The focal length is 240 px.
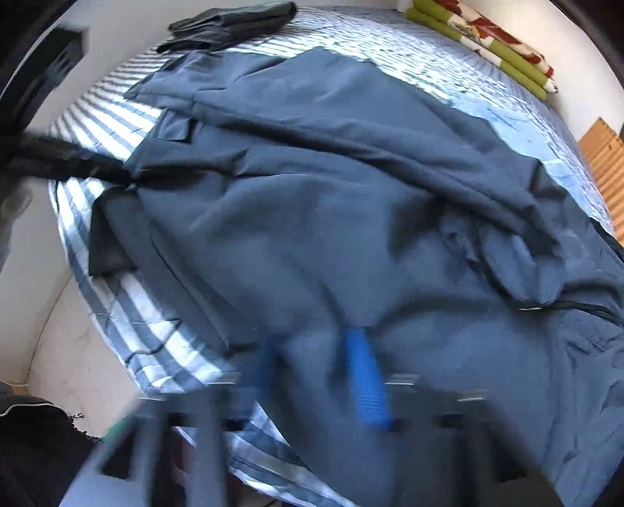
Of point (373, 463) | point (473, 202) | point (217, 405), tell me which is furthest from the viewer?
point (473, 202)

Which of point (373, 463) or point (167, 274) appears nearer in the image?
point (373, 463)

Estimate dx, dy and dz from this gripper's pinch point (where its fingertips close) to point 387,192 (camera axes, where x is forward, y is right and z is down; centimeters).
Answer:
(0.5, 4.5, -8.3)

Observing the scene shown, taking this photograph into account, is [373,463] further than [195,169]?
No

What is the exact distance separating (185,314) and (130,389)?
0.217 ft

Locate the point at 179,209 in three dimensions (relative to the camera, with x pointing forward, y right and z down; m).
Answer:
(0.143, -0.090, -0.041)

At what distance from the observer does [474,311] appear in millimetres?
118

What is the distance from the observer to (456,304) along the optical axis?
0.386 feet

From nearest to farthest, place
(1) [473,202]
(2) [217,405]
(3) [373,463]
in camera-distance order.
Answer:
(2) [217,405], (3) [373,463], (1) [473,202]

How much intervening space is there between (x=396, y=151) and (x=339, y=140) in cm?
3.9

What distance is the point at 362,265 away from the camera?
0.12 metres

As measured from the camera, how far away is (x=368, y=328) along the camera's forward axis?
11.4 cm

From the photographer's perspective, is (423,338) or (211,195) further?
(211,195)

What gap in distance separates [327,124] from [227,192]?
0.271 feet

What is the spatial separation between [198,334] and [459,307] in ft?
0.49

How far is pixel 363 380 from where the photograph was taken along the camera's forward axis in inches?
3.37

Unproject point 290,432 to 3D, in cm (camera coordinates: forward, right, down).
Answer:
(10.0, -1.0, 8.2)

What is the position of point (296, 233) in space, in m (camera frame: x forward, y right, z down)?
(0.132, -0.008, -0.020)

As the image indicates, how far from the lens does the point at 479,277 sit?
0.13 metres

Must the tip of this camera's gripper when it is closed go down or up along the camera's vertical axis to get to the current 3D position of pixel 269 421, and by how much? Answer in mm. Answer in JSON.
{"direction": "down", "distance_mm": 43}

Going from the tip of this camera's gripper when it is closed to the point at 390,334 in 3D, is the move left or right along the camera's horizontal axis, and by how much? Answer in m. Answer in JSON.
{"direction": "right", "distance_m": 0.039}

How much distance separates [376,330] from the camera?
114 millimetres

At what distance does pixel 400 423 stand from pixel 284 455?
0.255ft

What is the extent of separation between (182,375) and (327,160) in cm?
16.2

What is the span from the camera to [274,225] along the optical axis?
0.438ft

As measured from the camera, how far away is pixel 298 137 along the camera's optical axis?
0.501ft

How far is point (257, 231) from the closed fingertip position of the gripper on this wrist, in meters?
0.07
